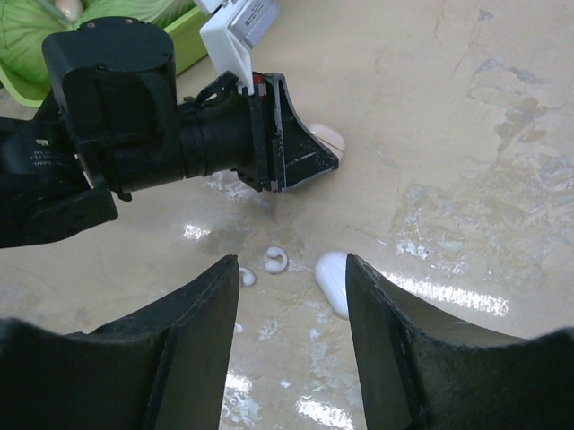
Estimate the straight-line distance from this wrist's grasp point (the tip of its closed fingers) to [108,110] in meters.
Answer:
0.153

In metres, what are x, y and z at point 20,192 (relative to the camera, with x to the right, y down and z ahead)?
(-0.158, -0.016, 0.201)

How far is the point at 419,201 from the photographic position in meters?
0.359

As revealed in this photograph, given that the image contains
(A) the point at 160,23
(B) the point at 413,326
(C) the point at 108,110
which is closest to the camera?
(B) the point at 413,326

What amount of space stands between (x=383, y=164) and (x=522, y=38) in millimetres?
215

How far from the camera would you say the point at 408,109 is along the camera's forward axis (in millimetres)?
390

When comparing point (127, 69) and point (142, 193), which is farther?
point (142, 193)

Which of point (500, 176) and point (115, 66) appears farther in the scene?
point (500, 176)

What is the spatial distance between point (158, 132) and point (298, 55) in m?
0.267

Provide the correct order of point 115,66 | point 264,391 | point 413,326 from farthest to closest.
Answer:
point 264,391
point 115,66
point 413,326

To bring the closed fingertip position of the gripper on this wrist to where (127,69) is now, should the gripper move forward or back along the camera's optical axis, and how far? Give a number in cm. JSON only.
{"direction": "forward", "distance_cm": 4.3}

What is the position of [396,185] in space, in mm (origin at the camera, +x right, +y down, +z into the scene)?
(107, -36, 368)

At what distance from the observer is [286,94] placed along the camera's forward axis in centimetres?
29.0

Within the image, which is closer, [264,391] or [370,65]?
[264,391]

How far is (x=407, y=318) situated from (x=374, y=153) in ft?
1.060

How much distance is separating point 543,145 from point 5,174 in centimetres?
44.5

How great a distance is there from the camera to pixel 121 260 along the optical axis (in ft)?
1.324

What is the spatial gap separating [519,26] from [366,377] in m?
0.458

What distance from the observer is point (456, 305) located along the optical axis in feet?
1.063

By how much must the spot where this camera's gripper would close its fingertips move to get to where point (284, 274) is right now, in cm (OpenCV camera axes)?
(-0.8, 3.8, 21.4)

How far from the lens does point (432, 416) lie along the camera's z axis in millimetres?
62

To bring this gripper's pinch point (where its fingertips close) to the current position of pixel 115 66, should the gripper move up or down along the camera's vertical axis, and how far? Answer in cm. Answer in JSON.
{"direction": "up", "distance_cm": 10.2}

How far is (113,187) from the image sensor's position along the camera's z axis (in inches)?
10.01

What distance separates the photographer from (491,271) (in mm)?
327

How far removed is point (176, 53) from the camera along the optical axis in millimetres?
421

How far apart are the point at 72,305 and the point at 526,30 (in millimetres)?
601

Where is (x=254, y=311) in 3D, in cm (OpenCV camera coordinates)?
(-4.0, 9.2, 35.8)
